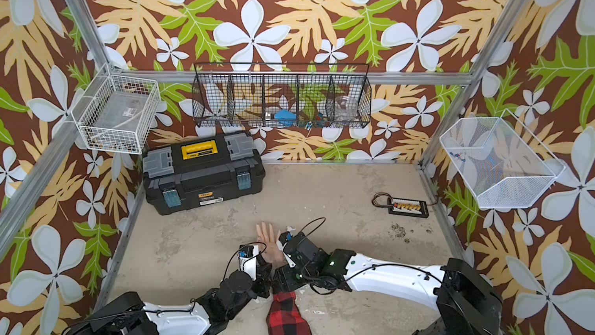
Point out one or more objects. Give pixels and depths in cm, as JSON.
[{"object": "blue item in black basket", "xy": [286, 118], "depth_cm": 95.8}, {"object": "black wire basket", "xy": [238, 95], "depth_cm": 99.5}, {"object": "black power strip with cable", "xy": [408, 207], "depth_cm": 107.0}]
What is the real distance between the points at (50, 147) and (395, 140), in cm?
116.0
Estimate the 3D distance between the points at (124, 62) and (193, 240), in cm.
62.6
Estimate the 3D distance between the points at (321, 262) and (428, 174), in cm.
85.1
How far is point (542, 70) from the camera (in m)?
0.717
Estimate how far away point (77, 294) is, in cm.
81.3
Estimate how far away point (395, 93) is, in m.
1.016
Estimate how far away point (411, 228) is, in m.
1.032
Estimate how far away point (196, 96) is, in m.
0.997
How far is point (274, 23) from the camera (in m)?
0.837
